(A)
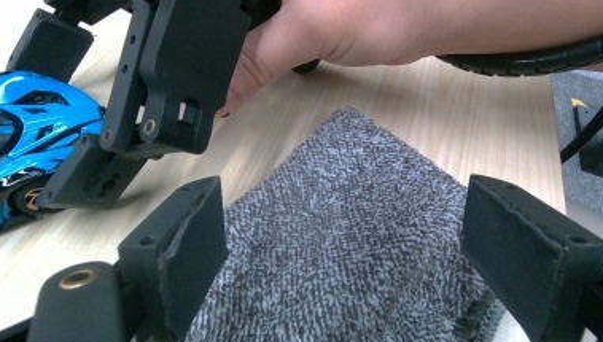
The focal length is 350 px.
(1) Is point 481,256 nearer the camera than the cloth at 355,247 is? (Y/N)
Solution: Y
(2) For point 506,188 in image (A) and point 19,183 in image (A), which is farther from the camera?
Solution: Point 19,183 in image (A)
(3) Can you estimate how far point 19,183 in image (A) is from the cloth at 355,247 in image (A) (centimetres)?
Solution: ~12.9 cm
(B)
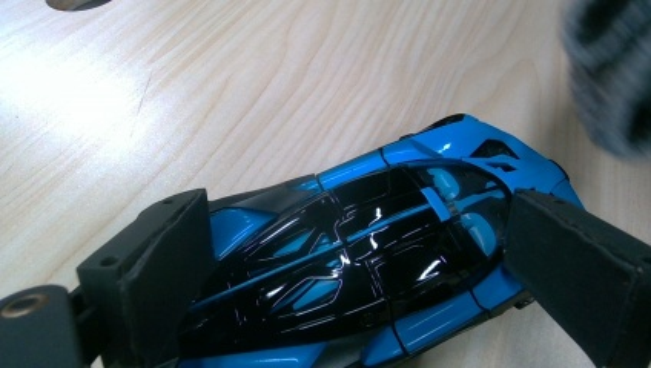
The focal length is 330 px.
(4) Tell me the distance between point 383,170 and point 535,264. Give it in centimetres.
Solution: ~5.0 cm
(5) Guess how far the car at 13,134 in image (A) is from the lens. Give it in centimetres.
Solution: ~14.2 cm
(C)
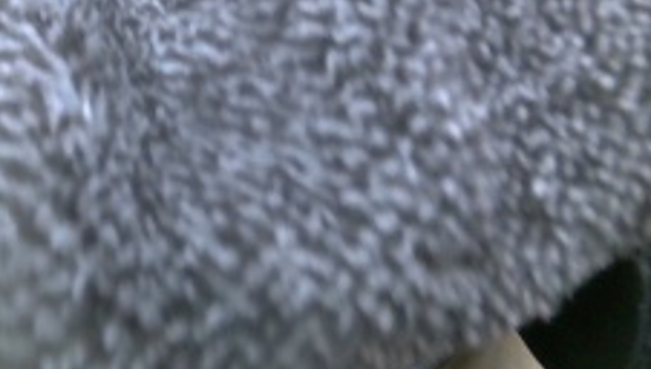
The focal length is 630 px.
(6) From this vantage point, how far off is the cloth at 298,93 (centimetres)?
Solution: ~6.3 cm
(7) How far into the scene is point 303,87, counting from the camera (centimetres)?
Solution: ~6.3 cm
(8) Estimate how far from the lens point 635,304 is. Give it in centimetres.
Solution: ~7.8 cm
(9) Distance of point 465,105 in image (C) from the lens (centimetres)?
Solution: ~6.7 cm
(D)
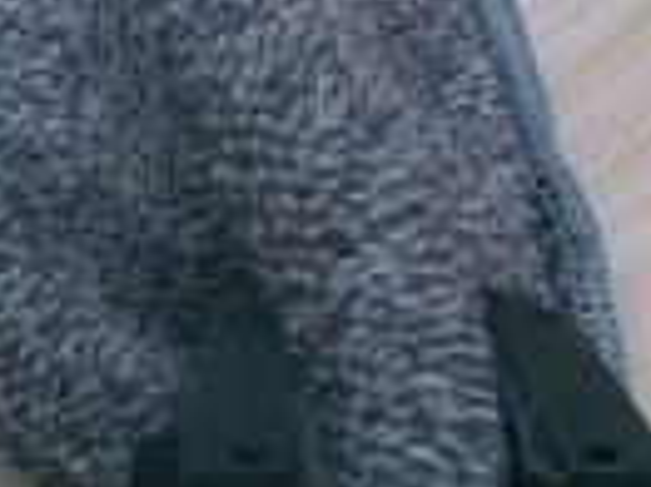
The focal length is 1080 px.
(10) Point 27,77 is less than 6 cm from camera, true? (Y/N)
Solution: N
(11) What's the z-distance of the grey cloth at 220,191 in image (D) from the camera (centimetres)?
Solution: ~9.9 cm
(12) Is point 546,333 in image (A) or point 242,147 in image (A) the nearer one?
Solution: Point 546,333 in image (A)
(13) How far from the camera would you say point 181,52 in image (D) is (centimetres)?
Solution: ~10.4 cm
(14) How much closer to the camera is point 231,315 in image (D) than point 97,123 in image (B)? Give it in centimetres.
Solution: 6.2 cm
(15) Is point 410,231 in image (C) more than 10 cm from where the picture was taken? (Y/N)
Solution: N
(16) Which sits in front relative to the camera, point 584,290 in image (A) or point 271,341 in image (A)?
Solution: Point 584,290 in image (A)
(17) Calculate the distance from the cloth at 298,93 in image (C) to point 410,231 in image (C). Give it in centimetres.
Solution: ~1.7 cm
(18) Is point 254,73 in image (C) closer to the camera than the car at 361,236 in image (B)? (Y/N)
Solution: Y
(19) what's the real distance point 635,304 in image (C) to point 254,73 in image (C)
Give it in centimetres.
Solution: ~5.0 cm
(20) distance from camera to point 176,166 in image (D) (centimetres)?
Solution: ~10.4 cm
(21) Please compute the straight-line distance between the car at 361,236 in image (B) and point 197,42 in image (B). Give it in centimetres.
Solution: ~16.1 cm
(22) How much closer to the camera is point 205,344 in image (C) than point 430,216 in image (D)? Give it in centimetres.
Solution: 3.9 cm
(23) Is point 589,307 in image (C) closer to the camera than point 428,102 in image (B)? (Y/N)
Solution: Y
